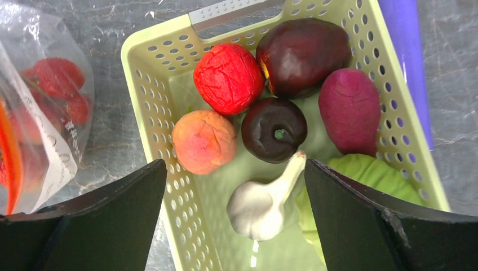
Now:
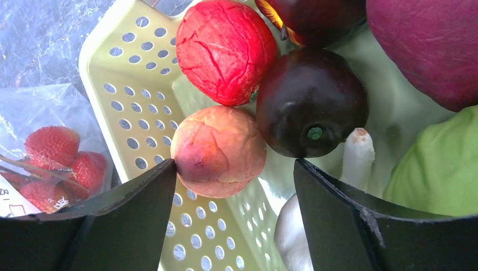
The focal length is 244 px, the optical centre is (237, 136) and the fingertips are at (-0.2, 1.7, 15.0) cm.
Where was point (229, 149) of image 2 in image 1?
[223, 142]
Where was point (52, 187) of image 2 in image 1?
[50, 109]
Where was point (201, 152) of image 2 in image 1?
[206, 141]
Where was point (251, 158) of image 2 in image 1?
[231, 151]
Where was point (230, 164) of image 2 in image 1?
[221, 152]
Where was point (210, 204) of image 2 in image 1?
[186, 177]
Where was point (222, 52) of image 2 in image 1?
[237, 84]
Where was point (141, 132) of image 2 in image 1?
[154, 114]
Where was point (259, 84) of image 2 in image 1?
[249, 107]
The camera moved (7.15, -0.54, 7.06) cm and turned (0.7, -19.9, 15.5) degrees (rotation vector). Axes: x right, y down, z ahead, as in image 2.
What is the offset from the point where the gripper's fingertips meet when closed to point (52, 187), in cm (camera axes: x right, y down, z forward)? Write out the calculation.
Same point in image 1: (50, 109)
Lens distortion: small
With the camera's turn undone = (50, 109) rotated by (-0.7, 19.9, -15.5) degrees = (159, 148)
Parallax in x = 159 − 52 = 107 px
Pixels from centre = 159 − 237 = -78 px
Depth = (focal length × move right − pixels from centre × move ahead) / parallax = (244 × 7.15 − (-78) × 7.06) / 107 = (1744.6 − (-550.68)) / 107 = 2295.28 / 107 = 21.5 cm
Right of the camera ≈ -16.6 cm
Down from the camera ≈ 4.5 cm
Offset = (right, down, depth) − fingertips = (-16.6, 4.5, 21.5) − (-0.2, 1.7, 15.0) = (-16.4, 2.8, 6.5) cm
Would the fingertips close on that exact spot? no
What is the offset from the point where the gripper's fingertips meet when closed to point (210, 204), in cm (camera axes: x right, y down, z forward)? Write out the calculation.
Same point in image 1: (186, 177)
Lens distortion: small
With the camera's turn undone = (186, 177) rotated by (-0.7, 19.9, -15.5) degrees = (284, 181)
Parallax in x = 284 − 210 = 74 px
Pixels from centre = 284 − 237 = 47 px
Depth = (focal length × move right − pixels from centre × move ahead) / parallax = (244 × 7.15 − 47 × 7.06) / 74 = (1744.6 − 331.82) / 74 = 1412.78 / 74 = 19.1 cm
Right of the camera = (x − centre x) × depth / focal length = (210 − 237) × 19.1 / 244 = -2.1 cm
Down from the camera = (y − centre y) × depth / focal length = (204 − 136) × 19.1 / 244 = 5.3 cm
Offset = (right, down, depth) − fingertips = (-2.1, 5.3, 19.1) − (-0.2, 1.7, 15.0) = (-1.9, 3.6, 4.1) cm
Would the fingertips close on that exact spot? no
